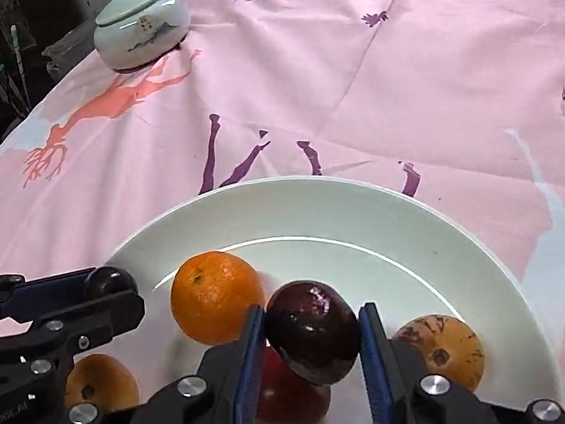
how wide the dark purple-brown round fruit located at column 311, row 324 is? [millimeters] 36mm.
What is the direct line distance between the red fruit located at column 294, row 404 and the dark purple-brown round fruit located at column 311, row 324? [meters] 0.040m.
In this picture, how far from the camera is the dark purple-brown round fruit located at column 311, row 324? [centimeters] 11.5cm.
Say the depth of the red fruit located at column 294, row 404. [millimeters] 130mm.
